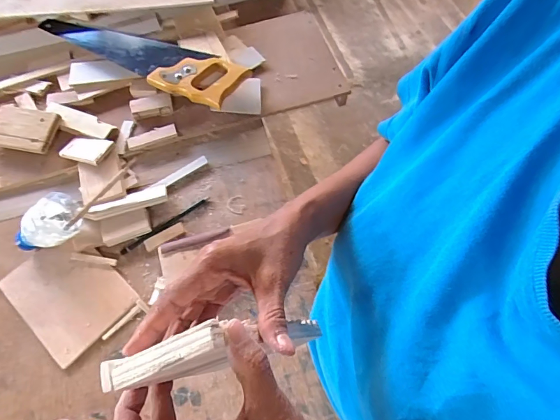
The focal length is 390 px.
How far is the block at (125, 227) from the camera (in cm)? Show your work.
Edge pixels: (100, 234), (150, 220)
Physical span across the view: about 7.7 cm
Span in the image = sqrt((150 - 100)^2 + (234 - 220)^2) = 52 px
Distance = focal length * physical span / span in the image = 390 * 7.7 / 52 = 57.8 cm
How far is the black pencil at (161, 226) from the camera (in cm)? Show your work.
Edge pixels: (120, 252), (208, 199)
Physical span across the view: about 15.5 cm
Span in the image = sqrt((208 - 120)^2 + (252 - 199)^2) = 103 px
Distance = focal length * physical span / span in the image = 390 * 15.5 / 103 = 58.7 cm
